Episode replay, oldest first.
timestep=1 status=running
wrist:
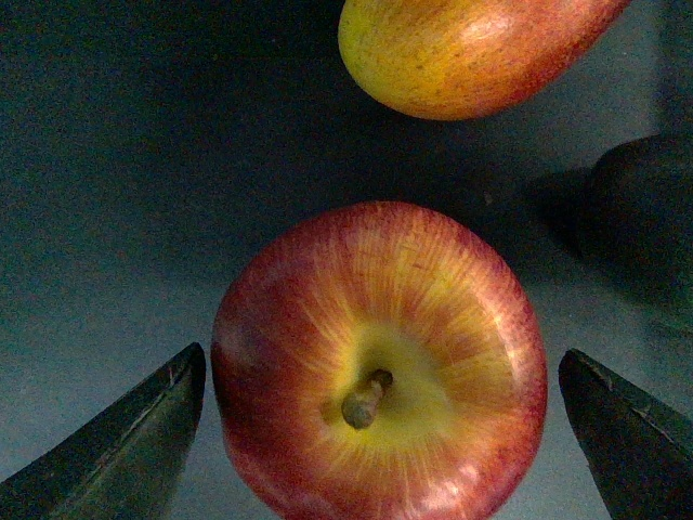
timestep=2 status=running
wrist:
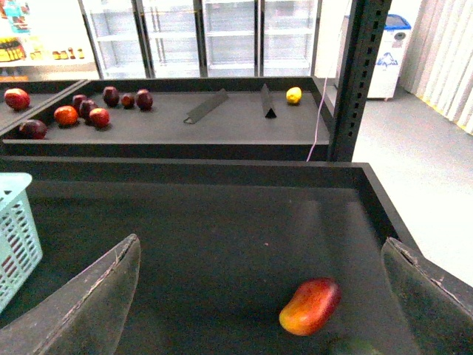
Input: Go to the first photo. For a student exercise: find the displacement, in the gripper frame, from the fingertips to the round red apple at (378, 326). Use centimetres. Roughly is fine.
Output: 0 centimeters to the left, then 2 centimeters up, then 1 centimeter back
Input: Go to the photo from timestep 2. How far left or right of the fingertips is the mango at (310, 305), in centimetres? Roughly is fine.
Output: 11 centimeters to the right
